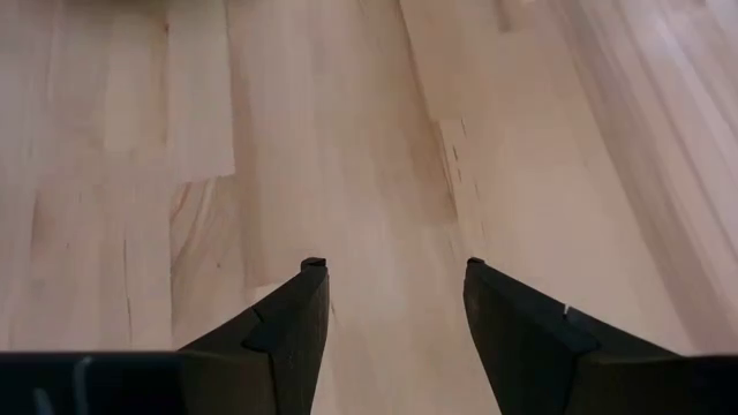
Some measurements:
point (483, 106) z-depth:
266 mm
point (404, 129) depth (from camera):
262 mm
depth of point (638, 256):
229 mm
